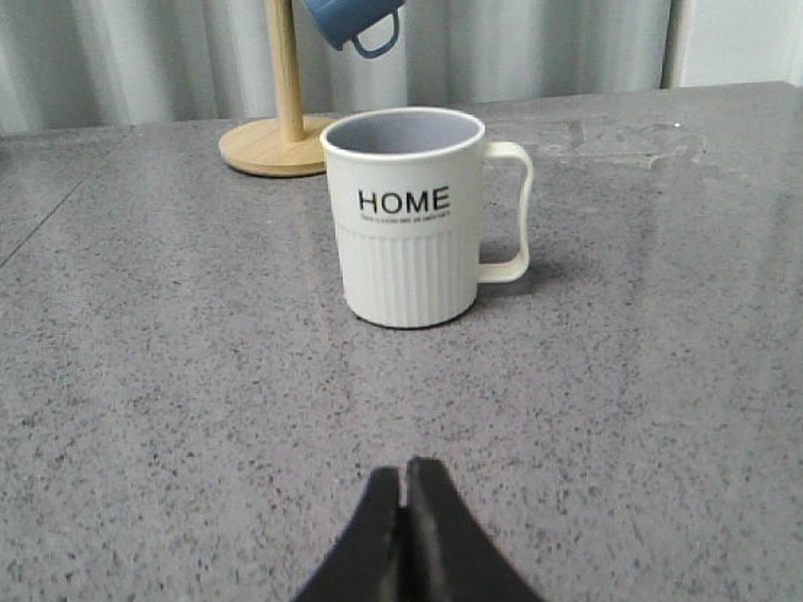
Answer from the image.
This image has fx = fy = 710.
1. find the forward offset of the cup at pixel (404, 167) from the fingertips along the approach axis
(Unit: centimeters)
22 centimeters
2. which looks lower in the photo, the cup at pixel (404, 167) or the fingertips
the fingertips
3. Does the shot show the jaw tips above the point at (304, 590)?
yes
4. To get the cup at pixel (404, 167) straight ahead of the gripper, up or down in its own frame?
up
